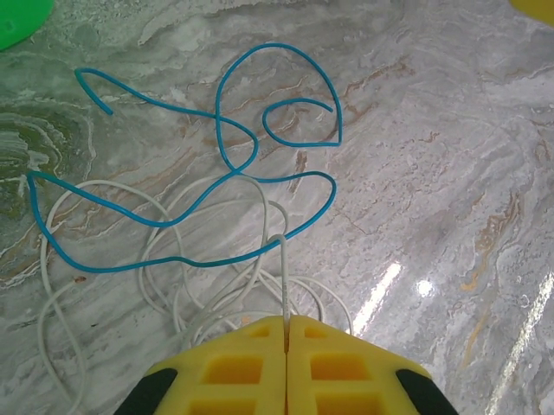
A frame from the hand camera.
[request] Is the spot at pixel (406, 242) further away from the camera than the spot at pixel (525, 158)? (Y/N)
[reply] N.
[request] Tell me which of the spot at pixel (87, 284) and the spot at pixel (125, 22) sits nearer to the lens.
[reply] The spot at pixel (87, 284).
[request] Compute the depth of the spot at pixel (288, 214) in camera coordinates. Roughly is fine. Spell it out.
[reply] Seventeen centimetres.
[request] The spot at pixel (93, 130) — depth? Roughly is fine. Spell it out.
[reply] Fifteen centimetres.
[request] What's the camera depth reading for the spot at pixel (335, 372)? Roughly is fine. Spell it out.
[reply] Seven centimetres.
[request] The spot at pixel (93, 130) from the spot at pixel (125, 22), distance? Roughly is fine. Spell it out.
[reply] Six centimetres.
